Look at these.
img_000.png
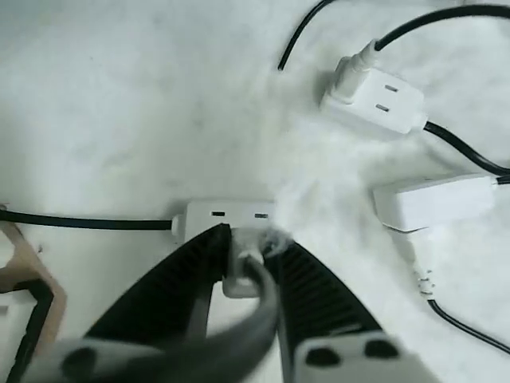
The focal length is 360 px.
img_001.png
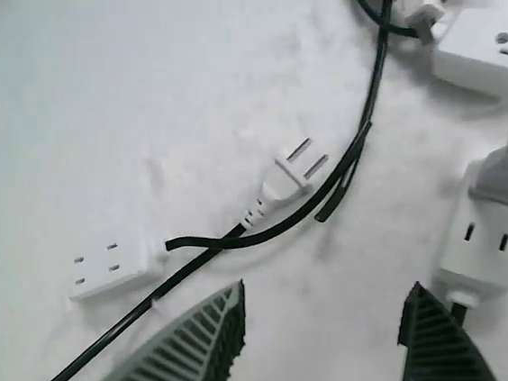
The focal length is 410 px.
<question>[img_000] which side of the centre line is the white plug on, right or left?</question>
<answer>right</answer>
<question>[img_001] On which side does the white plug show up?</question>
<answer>left</answer>
